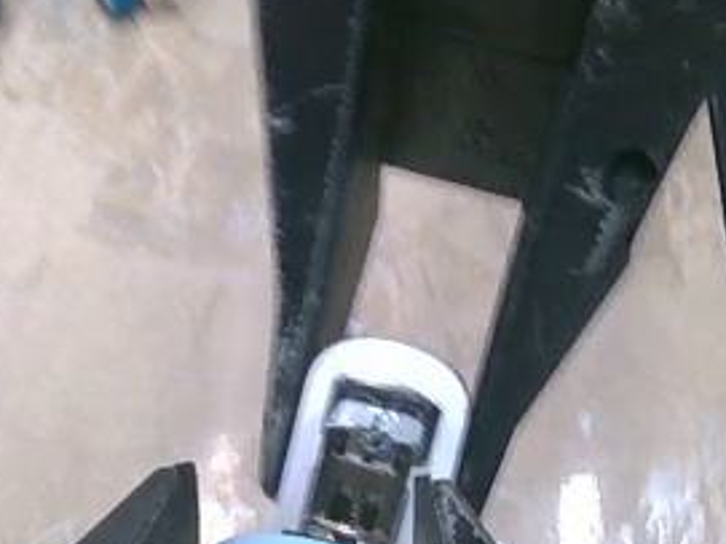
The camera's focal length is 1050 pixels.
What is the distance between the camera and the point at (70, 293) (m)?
0.456 m or so.
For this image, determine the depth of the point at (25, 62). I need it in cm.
Depth: 53.6 cm.
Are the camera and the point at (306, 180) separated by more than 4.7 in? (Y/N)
Y
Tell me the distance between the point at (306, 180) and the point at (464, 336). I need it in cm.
28.1 cm
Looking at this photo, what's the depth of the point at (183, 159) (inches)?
The depth is 19.8 in.
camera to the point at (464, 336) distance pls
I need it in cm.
Its depth is about 45.0 cm.
